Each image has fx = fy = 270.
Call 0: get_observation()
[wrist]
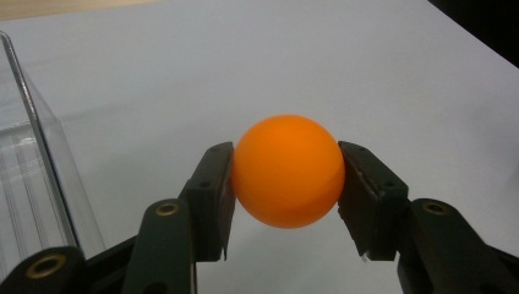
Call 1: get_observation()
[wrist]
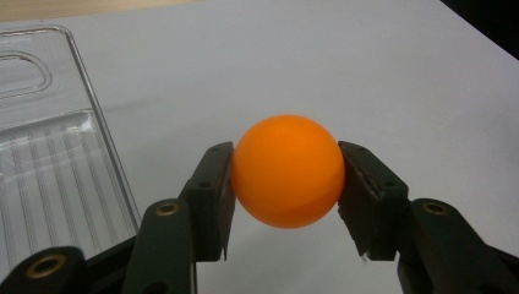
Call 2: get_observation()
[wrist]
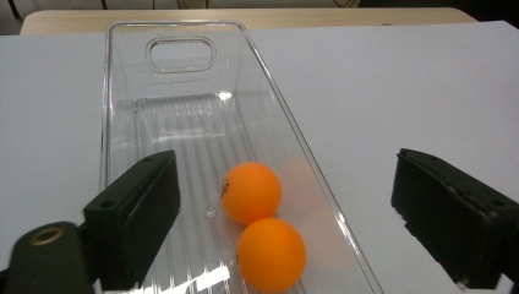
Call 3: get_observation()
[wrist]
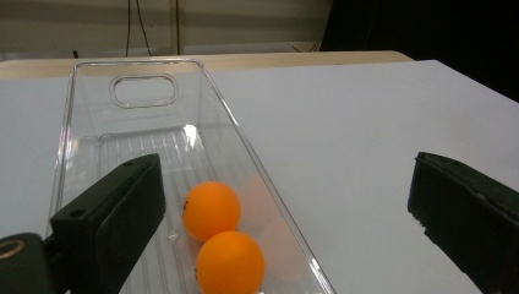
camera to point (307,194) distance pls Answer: Roughly 23.9cm.
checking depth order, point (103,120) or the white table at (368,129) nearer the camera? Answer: Point (103,120).
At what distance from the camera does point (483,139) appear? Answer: Roughly 36.8cm.
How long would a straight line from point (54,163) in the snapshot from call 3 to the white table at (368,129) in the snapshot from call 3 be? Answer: Roughly 33.2cm.
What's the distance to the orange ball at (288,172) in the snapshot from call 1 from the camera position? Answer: Roughly 7.8cm.
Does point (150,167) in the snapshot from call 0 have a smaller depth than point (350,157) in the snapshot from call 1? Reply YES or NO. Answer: NO.
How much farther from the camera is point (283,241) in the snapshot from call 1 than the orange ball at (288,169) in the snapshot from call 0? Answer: 11.9cm.
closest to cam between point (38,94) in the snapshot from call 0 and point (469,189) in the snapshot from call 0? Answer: Point (38,94) in the snapshot from call 0.
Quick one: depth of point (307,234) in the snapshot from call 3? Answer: Roughly 20.8cm.
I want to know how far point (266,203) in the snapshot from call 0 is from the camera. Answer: Roughly 8.0cm.
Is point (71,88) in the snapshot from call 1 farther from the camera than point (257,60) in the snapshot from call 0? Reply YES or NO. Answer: NO.
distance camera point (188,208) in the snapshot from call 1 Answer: Roughly 6.9cm.
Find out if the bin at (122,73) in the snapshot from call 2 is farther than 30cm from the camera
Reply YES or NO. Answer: NO.
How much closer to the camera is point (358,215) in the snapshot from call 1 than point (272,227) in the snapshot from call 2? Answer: 6.5cm.
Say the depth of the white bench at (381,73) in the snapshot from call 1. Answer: Roughly 32.7cm.
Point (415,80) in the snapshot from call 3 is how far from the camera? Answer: Roughly 48.7cm.
